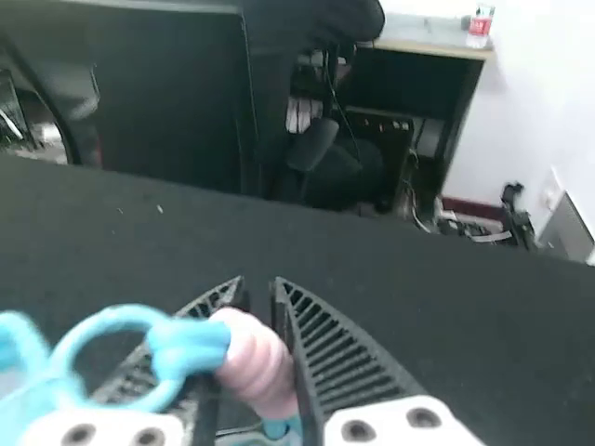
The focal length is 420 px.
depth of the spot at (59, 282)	33.7 cm
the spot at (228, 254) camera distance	36.7 cm
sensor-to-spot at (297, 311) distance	11.8 cm
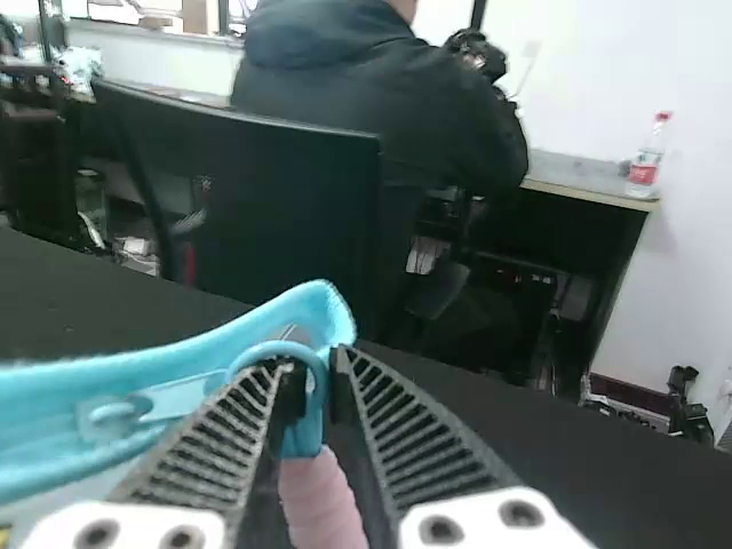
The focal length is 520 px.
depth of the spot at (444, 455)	8.8 cm
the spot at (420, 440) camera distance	9.2 cm
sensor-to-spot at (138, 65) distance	217.6 cm
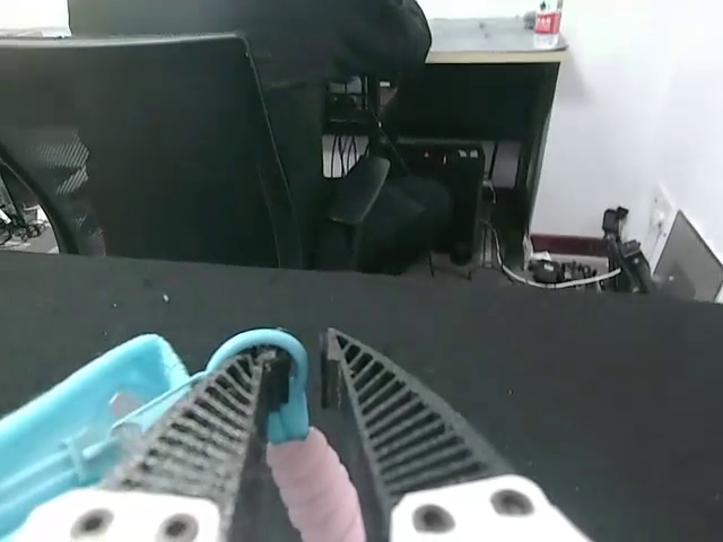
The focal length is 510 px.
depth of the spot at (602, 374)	31.4 cm
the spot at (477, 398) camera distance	30.9 cm
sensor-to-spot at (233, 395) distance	10.5 cm
